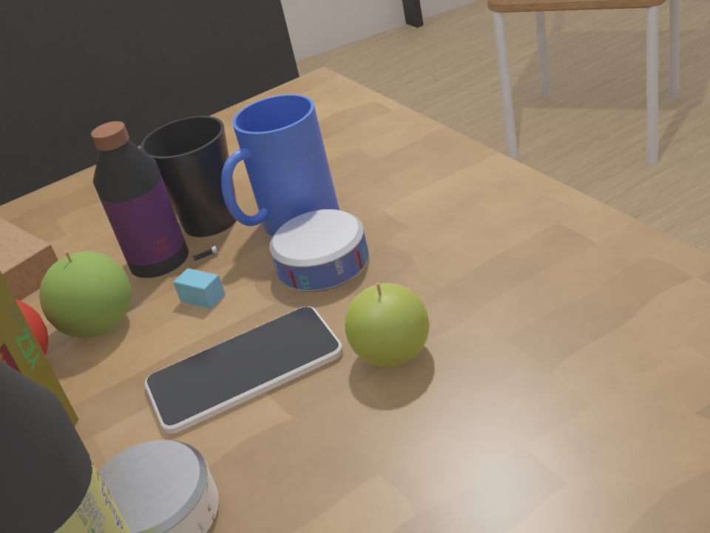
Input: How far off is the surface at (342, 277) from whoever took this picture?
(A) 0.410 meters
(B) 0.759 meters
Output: (B) 0.759 meters
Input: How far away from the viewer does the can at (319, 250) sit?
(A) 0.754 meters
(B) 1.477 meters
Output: (A) 0.754 meters
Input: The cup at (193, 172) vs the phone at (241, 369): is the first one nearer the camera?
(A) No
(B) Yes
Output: (A) No
